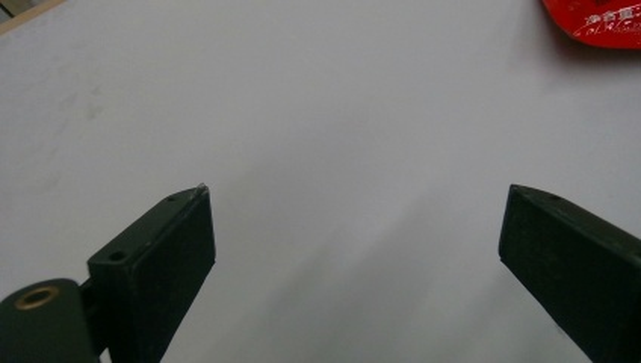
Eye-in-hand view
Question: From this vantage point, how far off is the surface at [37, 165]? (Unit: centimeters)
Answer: 20.3 cm

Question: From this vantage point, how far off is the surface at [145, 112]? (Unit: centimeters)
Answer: 21.1 cm

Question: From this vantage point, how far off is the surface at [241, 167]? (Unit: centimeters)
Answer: 17.4 cm

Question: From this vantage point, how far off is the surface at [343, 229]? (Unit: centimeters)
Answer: 14.6 cm

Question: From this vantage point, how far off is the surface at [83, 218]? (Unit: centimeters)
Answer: 17.5 cm

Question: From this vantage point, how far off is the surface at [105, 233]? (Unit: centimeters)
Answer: 16.8 cm

